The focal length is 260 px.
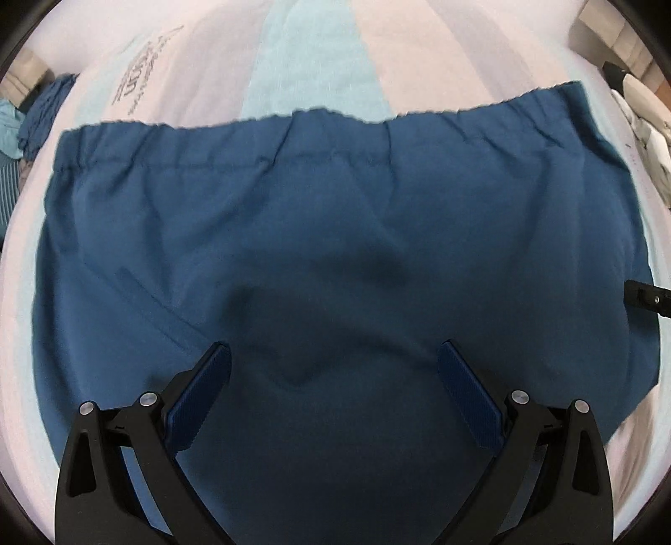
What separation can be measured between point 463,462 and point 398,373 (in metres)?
0.06

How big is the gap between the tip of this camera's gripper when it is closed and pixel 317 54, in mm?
245

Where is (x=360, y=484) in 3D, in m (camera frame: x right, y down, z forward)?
(0.014, 0.103, 0.097)

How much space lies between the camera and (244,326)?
0.410 feet

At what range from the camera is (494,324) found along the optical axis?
11.2cm

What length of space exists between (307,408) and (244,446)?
0.04m

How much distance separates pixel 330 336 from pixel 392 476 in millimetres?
80

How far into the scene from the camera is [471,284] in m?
0.12

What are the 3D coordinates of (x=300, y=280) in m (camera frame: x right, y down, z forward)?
(-0.015, 0.003, 0.128)

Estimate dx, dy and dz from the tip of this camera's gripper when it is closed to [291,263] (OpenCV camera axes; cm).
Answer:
(-1.9, -4.0, 0.1)

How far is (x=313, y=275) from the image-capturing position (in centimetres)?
12.9

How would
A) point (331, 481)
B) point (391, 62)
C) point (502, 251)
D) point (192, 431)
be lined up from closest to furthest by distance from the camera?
point (192, 431) < point (331, 481) < point (502, 251) < point (391, 62)

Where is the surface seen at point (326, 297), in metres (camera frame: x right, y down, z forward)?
(-0.002, 0.011, 0.125)

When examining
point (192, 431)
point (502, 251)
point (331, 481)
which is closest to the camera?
point (192, 431)

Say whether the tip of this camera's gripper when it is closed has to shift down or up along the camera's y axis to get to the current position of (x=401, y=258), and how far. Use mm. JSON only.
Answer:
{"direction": "up", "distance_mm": 42}

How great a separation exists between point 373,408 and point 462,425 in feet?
0.15

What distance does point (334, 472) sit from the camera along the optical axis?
100 millimetres

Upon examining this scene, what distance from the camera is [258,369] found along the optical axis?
0.12 metres

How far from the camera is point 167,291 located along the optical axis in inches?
5.17

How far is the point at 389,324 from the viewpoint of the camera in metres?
0.12

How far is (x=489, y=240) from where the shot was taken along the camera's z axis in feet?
0.40

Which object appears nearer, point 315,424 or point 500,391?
point 500,391

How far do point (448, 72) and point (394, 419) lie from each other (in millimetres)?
266

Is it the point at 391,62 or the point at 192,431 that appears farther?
the point at 391,62

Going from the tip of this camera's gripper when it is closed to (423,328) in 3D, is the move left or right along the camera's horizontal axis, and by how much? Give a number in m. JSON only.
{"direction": "right", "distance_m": 0.045}

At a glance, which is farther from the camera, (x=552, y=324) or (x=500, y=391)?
(x=552, y=324)

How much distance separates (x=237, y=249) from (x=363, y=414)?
10.6 cm
